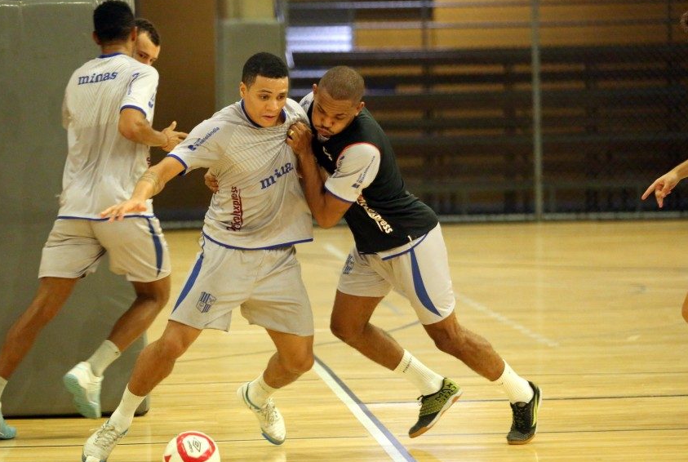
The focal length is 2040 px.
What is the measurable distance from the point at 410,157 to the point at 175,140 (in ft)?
75.6

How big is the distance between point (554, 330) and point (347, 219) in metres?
5.59

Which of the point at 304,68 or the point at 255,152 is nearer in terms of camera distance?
the point at 255,152

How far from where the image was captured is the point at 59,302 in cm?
888

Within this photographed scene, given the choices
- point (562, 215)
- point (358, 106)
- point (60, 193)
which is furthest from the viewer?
point (562, 215)

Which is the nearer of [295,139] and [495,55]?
[295,139]

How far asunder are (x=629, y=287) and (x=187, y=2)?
51.2ft

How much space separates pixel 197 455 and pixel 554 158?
81.9 ft

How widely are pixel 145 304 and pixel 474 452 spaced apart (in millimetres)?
1769

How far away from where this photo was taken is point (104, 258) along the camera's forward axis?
31.7ft

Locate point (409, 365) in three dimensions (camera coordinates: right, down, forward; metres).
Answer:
(0.27, 0.56, 8.56)

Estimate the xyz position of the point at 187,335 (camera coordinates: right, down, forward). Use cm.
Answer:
(-58, 39, 763)

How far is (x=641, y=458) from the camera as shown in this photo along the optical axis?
7904mm

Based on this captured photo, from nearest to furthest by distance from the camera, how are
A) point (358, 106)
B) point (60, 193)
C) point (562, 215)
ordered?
point (358, 106), point (60, 193), point (562, 215)

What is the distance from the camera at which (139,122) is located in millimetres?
8453

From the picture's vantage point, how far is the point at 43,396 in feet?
31.2

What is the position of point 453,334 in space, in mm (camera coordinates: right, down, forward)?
(437, 413, 8176)

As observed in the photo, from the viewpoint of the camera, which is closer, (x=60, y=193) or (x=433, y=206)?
(x=60, y=193)

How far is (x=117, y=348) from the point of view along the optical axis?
8.90m

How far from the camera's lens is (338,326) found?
838 cm

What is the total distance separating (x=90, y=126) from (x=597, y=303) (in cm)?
769

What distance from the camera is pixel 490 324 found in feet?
46.4

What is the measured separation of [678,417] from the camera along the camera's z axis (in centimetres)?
912
